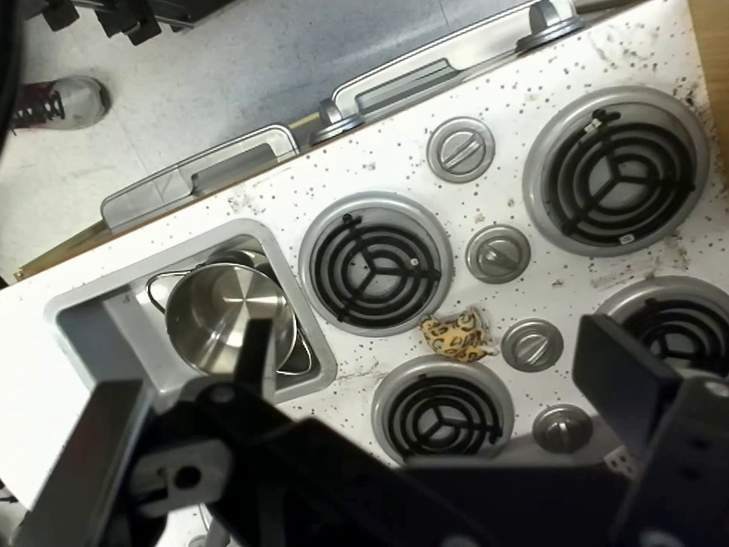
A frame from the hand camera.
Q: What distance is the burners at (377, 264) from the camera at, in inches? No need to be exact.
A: The burners at (377, 264) lies at roughly 19 in from the camera.
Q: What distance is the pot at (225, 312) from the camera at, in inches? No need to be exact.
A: The pot at (225, 312) lies at roughly 21 in from the camera.
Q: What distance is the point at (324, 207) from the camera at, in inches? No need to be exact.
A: The point at (324, 207) lies at roughly 19 in from the camera.
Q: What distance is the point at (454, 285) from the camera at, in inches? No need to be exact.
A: The point at (454, 285) lies at roughly 19 in from the camera.
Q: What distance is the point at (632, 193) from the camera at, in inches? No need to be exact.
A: The point at (632, 193) lies at roughly 17 in from the camera.
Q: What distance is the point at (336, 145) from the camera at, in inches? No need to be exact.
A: The point at (336, 145) lies at roughly 18 in from the camera.
